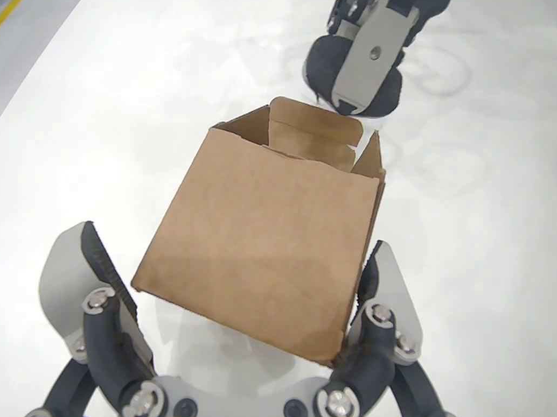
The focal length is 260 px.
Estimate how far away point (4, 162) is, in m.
0.22
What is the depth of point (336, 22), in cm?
15.5
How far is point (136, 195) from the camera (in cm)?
20.3
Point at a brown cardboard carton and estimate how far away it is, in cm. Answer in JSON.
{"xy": [260, 242], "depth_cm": 10.0}
